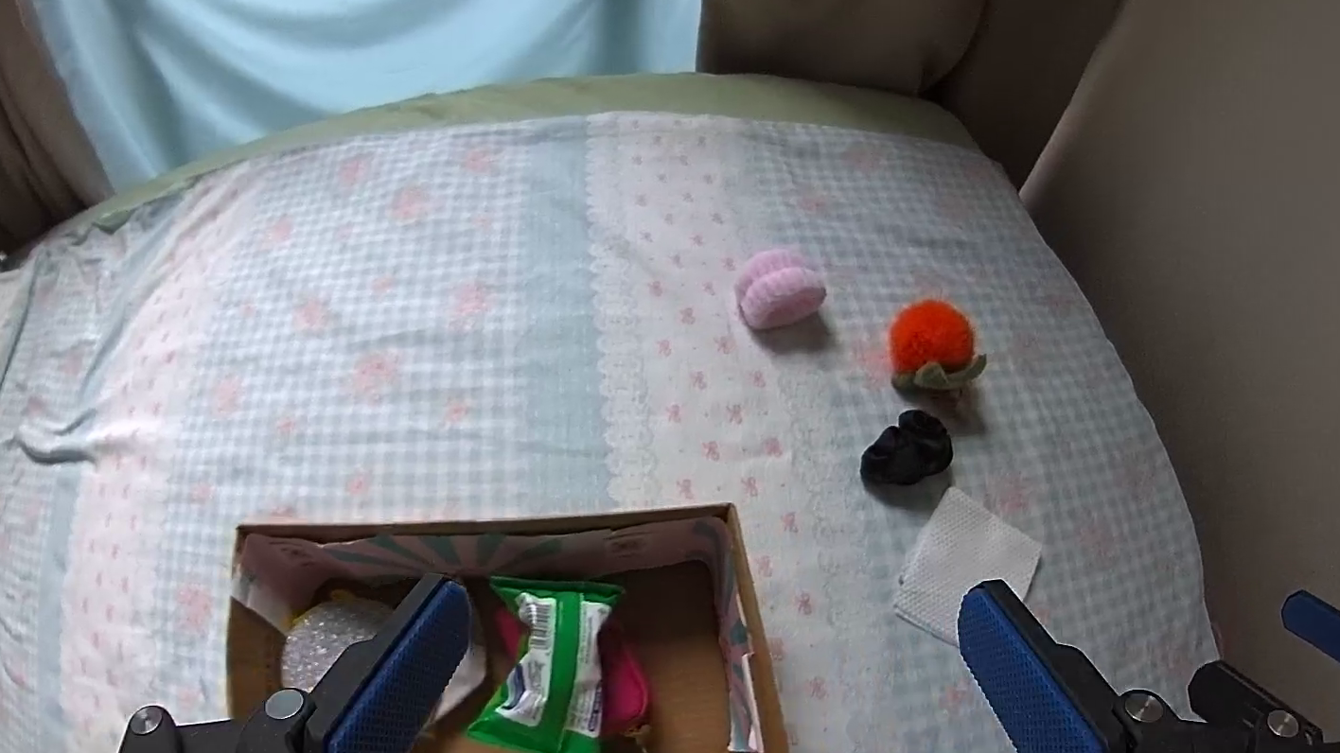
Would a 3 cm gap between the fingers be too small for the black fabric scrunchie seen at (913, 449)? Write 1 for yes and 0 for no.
1
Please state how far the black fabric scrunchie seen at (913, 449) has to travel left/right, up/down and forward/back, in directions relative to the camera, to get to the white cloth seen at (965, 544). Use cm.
right 4.6, then down 7.5, then back 0.3
